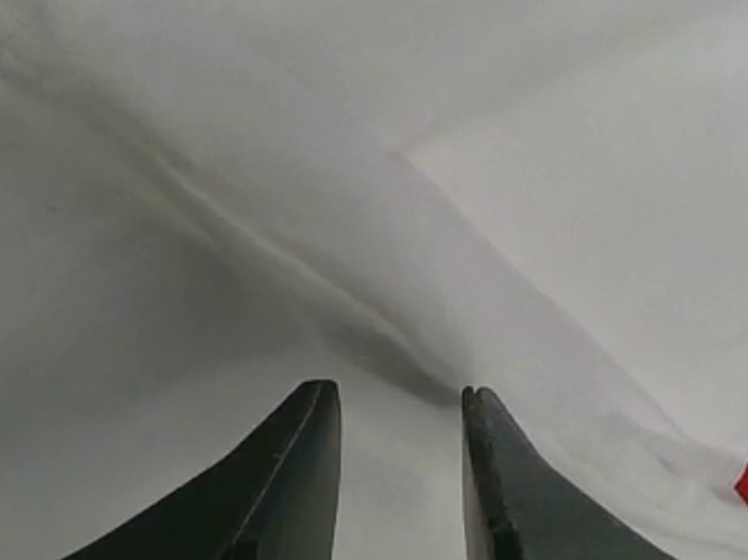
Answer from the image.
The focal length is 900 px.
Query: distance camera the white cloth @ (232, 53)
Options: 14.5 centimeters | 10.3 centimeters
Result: 14.5 centimeters
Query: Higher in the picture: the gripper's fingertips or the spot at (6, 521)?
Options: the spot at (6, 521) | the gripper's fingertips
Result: the gripper's fingertips
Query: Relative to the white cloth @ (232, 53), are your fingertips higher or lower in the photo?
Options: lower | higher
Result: lower
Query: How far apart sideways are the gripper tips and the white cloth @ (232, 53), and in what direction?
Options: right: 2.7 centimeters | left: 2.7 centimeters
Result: left: 2.7 centimeters
